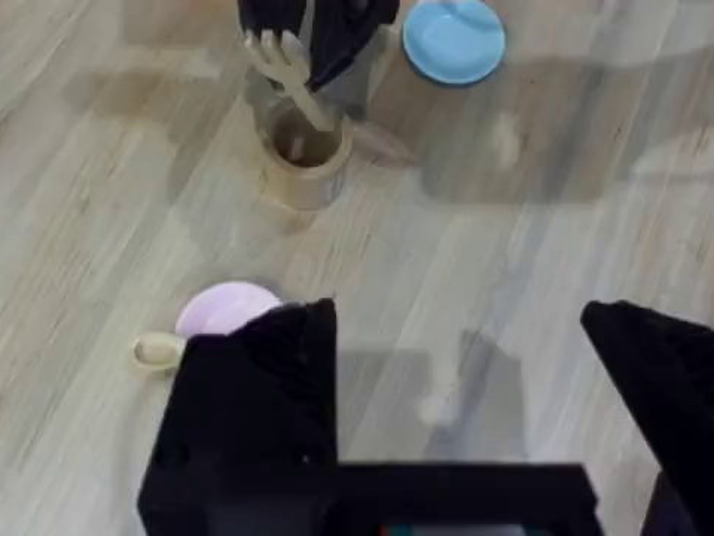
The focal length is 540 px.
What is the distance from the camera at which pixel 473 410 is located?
367 millimetres

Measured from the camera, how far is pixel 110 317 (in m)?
0.357

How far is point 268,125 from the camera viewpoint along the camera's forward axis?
33.8 cm

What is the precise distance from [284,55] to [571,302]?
26.4cm

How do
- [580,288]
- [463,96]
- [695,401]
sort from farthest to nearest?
[463,96] > [580,288] > [695,401]

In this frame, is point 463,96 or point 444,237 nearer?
point 444,237

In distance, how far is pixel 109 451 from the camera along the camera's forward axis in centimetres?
33.8

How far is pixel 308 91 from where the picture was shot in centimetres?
26.8

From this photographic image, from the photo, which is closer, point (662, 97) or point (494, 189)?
point (494, 189)

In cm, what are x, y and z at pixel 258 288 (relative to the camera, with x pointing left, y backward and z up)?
(6.6, -35.9, -1.3)

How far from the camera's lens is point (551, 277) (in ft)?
1.294

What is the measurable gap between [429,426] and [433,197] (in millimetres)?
162

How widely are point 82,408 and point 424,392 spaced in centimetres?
22.4

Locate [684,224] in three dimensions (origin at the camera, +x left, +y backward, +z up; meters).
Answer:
(-0.245, -0.415, 0.033)

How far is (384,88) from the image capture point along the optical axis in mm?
416

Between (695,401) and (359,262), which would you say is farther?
(359,262)

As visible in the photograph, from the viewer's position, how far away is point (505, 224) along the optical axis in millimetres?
400

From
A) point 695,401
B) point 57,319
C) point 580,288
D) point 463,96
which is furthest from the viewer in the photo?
point 463,96

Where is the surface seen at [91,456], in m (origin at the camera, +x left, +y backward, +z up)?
(0.168, -0.336, -0.119)

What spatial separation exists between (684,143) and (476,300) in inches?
8.36

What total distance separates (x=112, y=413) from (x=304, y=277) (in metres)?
0.152

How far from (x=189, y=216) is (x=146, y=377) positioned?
0.372 feet

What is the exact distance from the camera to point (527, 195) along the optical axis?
407 mm
